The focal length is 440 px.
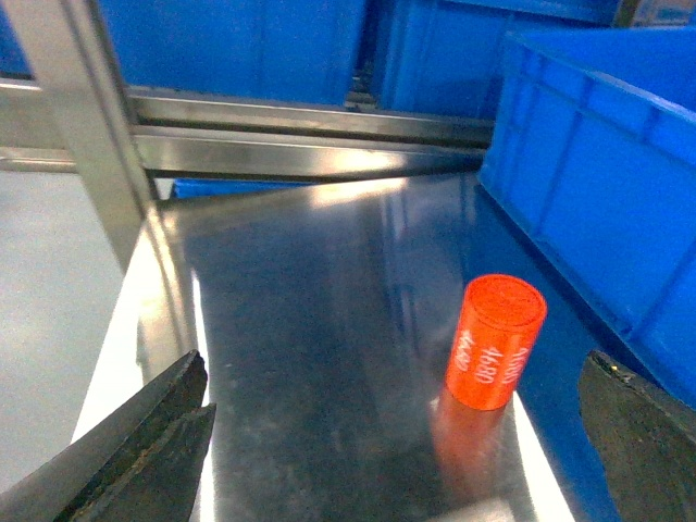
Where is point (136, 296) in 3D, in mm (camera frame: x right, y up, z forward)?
(-188, -22, 378)

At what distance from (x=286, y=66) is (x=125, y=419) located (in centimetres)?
59.4

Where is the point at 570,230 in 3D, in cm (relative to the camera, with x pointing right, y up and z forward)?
(19.5, 3.7, 39.1)

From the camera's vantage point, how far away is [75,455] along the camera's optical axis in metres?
0.068

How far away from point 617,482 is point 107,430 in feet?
0.321

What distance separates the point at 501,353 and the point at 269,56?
0.499 metres

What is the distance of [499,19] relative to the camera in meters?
0.537

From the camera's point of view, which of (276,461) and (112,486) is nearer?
(112,486)

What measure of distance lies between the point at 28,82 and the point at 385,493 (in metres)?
0.525

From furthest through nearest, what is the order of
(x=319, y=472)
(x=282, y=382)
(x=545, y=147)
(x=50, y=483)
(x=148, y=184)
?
(x=148, y=184) > (x=545, y=147) > (x=282, y=382) > (x=319, y=472) > (x=50, y=483)

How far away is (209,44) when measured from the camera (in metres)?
0.552

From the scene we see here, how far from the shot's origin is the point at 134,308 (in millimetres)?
367

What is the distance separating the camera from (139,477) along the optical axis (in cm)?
6.9

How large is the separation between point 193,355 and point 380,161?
474mm

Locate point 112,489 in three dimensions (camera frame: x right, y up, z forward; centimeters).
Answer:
(-3.5, -3.2, 6.4)

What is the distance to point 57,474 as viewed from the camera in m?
0.064

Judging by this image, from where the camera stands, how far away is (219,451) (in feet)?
0.875

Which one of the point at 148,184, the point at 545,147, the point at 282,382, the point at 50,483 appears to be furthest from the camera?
the point at 148,184

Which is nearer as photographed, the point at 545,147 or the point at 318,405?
the point at 318,405

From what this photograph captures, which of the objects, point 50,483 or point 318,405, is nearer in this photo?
point 50,483

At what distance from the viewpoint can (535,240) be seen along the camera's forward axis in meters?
0.434

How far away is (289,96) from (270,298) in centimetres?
35.5

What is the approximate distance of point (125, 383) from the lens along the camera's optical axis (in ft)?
0.996
